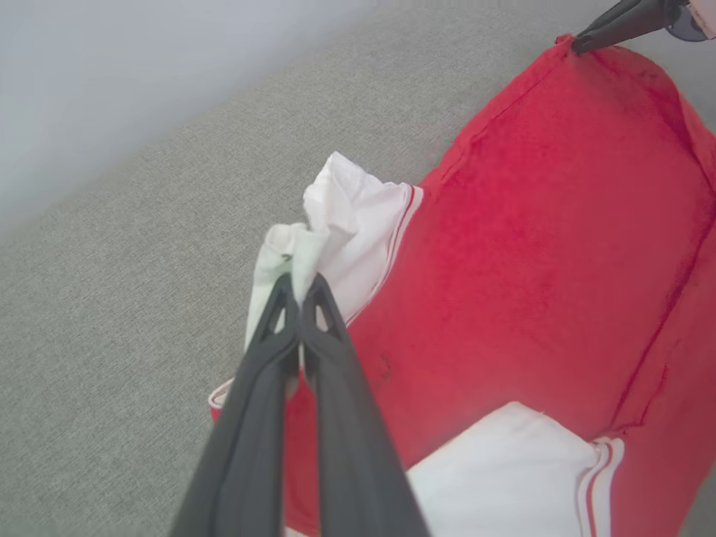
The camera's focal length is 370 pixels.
- pixel (84, 32) z-depth: 33.9 centimeters
- pixel (482, 209)/pixel (22, 114) farther from lens: pixel (22, 114)
- pixel (566, 403) ↔ pixel (22, 114) distance: 55.5 centimeters
- pixel (146, 125) vs pixel (110, 348) nearer: pixel (110, 348)
